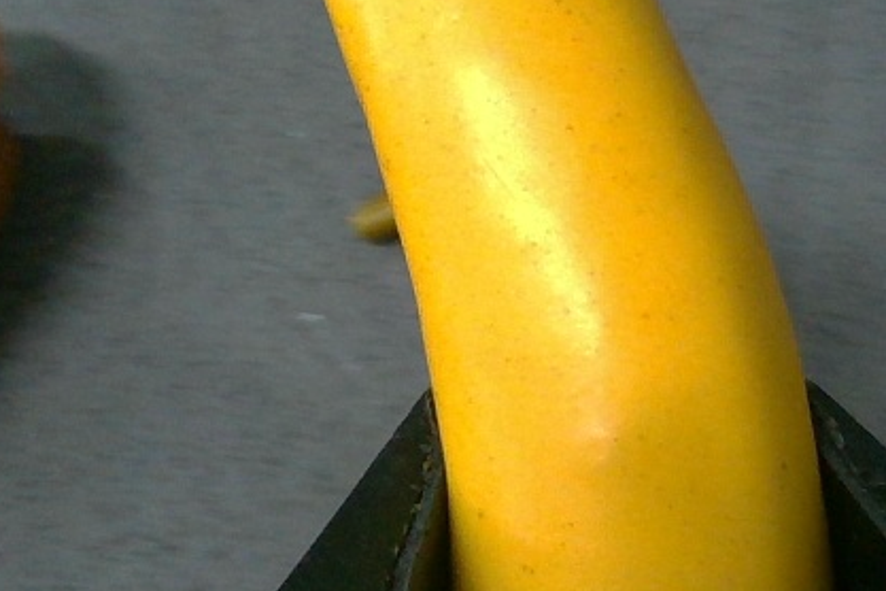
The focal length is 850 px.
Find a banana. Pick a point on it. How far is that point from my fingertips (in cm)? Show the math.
Where the fingertips would meet: at (582, 404), depth ≈ 10.0 cm
Banana: at (536, 228), depth ≈ 7.6 cm
Ahead = object depth - fingertip depth = 7.6 - 10.0 = -2.4 cm
Right of the fingertips ≈ -0.6 cm
Down from the fingertips ≈ -2.1 cm
Distance = sqrt(ahead^2 + right^2 + down^2) = sqrt((-2.4)^2 + (-0.6)^2 + (-2.1)^2) = 3.2 cm
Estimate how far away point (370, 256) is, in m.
0.326
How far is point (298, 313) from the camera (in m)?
0.317
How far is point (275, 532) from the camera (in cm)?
27.0
